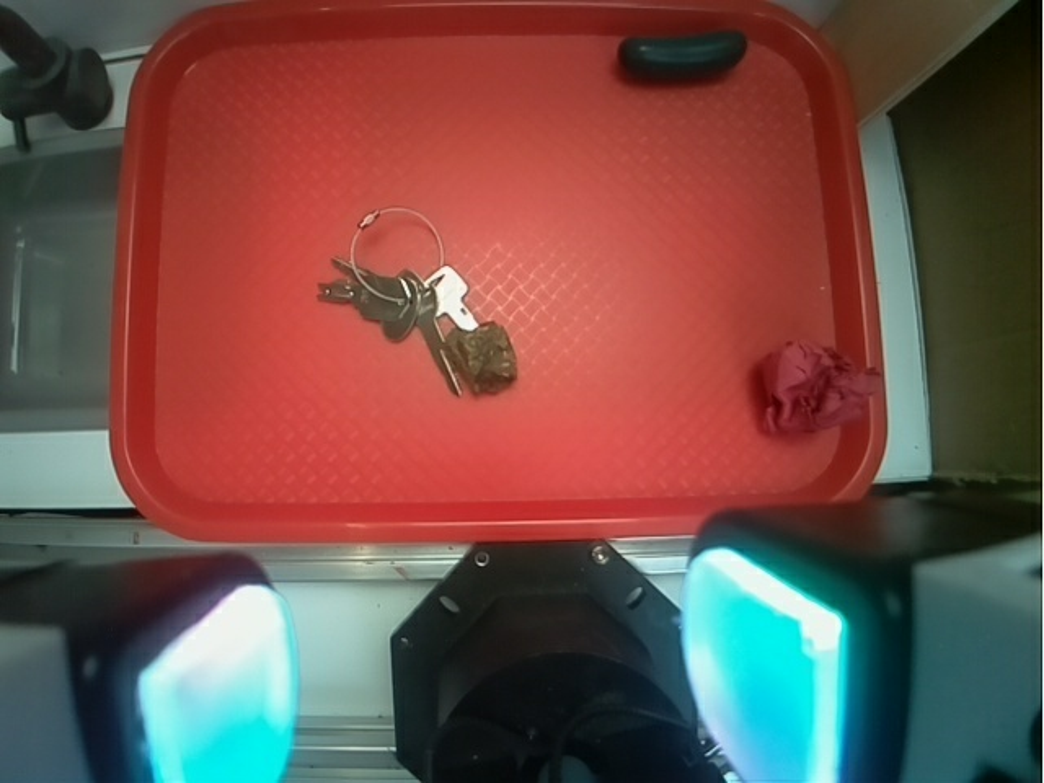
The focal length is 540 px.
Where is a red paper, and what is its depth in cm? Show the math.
Pixel: (818, 390)
Edges: (767, 389), (881, 380)
Size in pixels = √((881 - 767)² + (389 - 380)²) = 114 px
Real size ≈ 5.2 cm
Depth = focal length × real size / size in pixels = 540 × 5.2 / 114 = 24.6 cm
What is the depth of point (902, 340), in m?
0.291
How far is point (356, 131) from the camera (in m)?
0.289
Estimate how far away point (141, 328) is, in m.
0.274
